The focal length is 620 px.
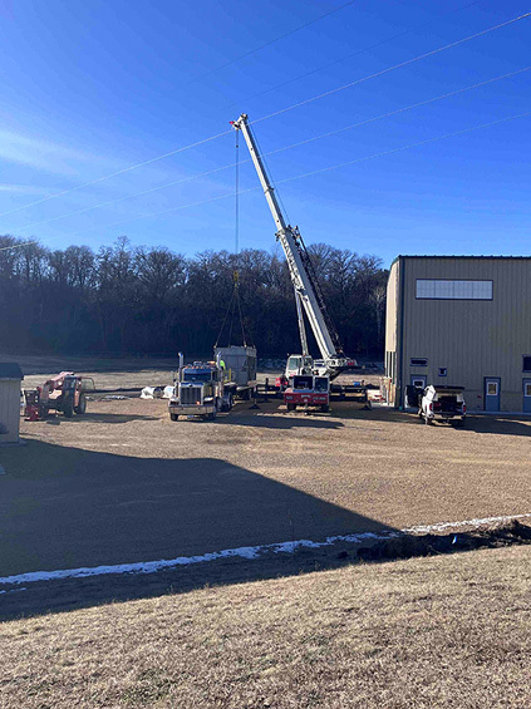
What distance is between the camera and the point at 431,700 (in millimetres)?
4683

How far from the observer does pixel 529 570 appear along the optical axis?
8616 millimetres

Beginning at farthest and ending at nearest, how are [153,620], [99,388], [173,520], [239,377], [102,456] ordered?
[99,388] > [239,377] > [102,456] > [173,520] > [153,620]

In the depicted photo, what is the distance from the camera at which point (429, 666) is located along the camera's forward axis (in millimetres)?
5230

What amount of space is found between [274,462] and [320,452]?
267 cm

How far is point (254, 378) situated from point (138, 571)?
33128 mm

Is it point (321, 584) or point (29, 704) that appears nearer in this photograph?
point (29, 704)

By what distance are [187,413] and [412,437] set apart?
11.1 m

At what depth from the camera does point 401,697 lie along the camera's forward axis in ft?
15.6

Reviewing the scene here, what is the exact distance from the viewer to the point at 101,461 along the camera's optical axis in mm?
20723

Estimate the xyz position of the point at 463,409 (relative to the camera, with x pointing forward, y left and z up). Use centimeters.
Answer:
(3086, -1003, -280)

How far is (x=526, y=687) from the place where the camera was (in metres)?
4.83

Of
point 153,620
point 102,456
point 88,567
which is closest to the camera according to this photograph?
point 153,620

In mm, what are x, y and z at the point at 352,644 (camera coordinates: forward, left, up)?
(5771, -809, -2700)

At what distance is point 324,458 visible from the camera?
21.3 metres

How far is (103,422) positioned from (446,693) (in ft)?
91.1

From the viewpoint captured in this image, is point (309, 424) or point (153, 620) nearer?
point (153, 620)

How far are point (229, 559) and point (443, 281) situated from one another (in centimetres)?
2963

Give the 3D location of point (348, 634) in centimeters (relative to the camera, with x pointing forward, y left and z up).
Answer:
(604, -81, -273)

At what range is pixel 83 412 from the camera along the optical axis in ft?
113

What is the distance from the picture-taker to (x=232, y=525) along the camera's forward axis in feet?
43.4

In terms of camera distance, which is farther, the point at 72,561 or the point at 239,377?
the point at 239,377

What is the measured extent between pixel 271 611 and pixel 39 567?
5.08 m
